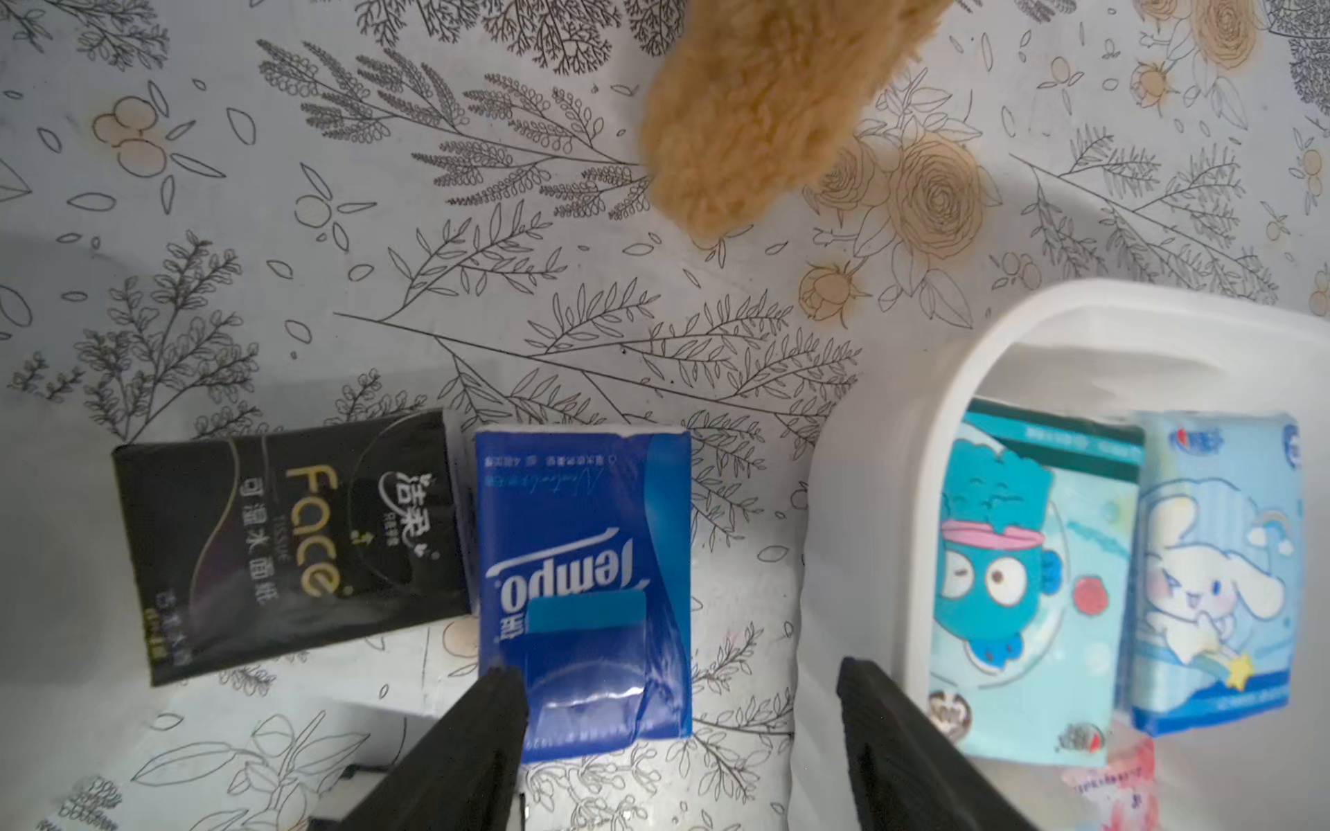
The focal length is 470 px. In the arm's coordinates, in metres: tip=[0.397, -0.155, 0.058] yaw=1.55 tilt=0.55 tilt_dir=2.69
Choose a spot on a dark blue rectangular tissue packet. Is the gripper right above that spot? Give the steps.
Dark blue rectangular tissue packet: at (583, 576)
Spot straight below the gripper: (653, 643)
Gap right in the image ≈ -0.017 m
Gap up in the image ≈ 0.017 m
Image right, in the arm's axes = (cos(yaw), sin(yaw)) = (cos(1.55), sin(1.55)) = (0.021, 1.000)
Image up, in the arm's axes = (-sin(yaw), cos(yaw)) = (-1.000, 0.021)
Move = gap right × image right + gap up × image up = -0.017 × (0.021, 1.000) + 0.017 × (-1.000, 0.021) = (-0.017, -0.017) m
Target = tip + move = (0.397, -0.155) + (-0.017, -0.017) = (0.380, -0.172) m
Distance to move = √((-0.017)² + (-0.017)²) = 0.024 m
Lined up (within 0.02 m)? 0.024 ≥ 0.02, so no
